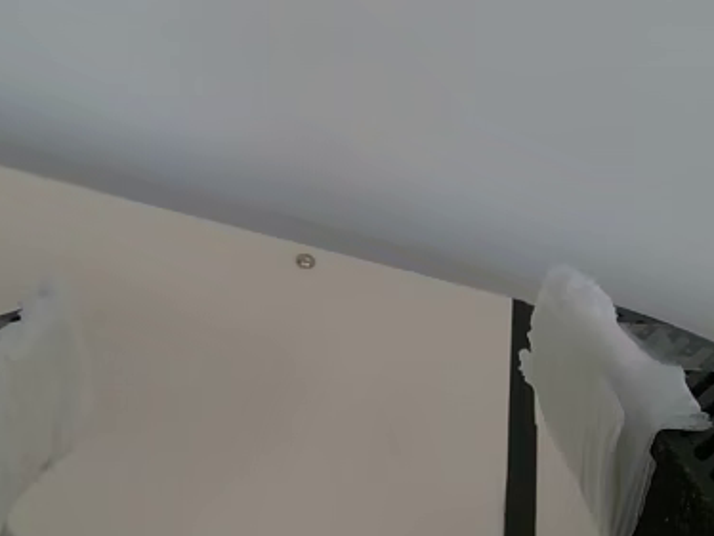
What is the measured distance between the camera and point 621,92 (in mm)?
506

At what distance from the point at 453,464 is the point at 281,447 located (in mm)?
107

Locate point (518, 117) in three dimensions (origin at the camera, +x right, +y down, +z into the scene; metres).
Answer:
(0.112, -0.104, 0.530)

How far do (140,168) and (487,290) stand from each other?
0.300 metres

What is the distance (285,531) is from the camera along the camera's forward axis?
1.340 ft

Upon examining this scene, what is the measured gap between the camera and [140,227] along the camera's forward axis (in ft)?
1.825

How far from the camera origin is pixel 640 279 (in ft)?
1.981

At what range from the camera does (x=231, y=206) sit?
1.994 ft

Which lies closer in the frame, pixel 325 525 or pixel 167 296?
pixel 325 525

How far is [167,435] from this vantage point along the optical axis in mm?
437

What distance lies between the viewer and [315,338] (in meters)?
0.512

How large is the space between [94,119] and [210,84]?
10.4 centimetres

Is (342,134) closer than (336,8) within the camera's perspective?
No

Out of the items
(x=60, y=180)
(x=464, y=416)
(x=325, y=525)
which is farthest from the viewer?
(x=60, y=180)

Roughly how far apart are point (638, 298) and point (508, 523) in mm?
260

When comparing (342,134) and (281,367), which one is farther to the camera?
(342,134)

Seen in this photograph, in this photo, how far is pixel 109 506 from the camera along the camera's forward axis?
0.400m

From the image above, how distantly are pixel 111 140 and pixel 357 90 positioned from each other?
0.202m

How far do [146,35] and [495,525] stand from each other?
1.321 ft

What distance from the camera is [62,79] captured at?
569 millimetres

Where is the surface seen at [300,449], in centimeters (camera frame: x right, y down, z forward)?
(-3.4, 11.0, 44.8)

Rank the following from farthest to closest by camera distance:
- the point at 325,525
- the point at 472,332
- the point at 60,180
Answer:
the point at 60,180, the point at 472,332, the point at 325,525

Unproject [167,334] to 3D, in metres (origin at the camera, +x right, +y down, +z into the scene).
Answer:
(-0.125, 0.044, 0.491)
